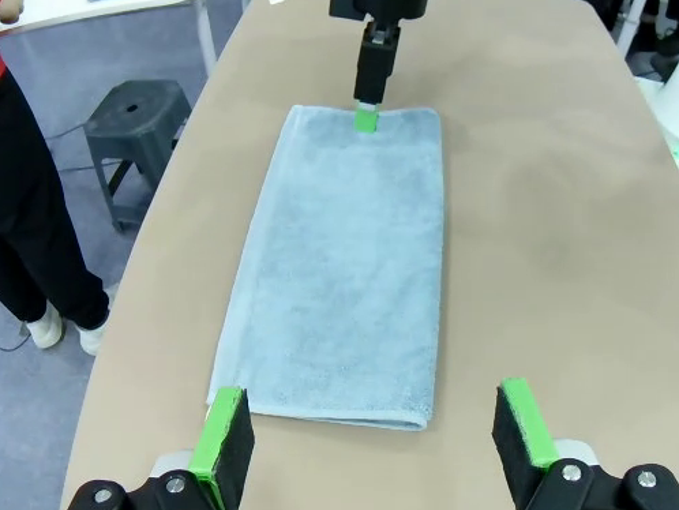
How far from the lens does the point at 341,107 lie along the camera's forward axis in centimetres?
56.3

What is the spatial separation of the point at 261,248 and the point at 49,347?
4.206ft

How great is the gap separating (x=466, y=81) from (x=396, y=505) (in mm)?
499

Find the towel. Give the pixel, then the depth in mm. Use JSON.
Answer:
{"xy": [340, 273], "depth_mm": 426}

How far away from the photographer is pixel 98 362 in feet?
1.264

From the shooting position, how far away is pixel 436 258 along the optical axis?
0.427 meters

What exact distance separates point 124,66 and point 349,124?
2176 mm

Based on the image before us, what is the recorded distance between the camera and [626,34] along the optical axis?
165.9 cm

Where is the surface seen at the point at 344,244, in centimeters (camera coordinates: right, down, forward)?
(0.4, -0.9, 44.4)

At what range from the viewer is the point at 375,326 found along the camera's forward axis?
394 mm

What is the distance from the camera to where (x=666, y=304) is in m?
0.397

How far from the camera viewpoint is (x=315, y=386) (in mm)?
366

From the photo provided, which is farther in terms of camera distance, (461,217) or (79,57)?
(79,57)

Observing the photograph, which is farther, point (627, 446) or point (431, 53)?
point (431, 53)

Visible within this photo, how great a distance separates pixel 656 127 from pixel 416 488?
548 mm

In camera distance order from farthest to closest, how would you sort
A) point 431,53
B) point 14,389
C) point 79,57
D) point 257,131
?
point 79,57 > point 14,389 > point 431,53 > point 257,131

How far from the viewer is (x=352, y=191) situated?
1.582 ft

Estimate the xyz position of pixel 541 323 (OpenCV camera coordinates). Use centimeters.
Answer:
(17.1, 5.8, 39.3)
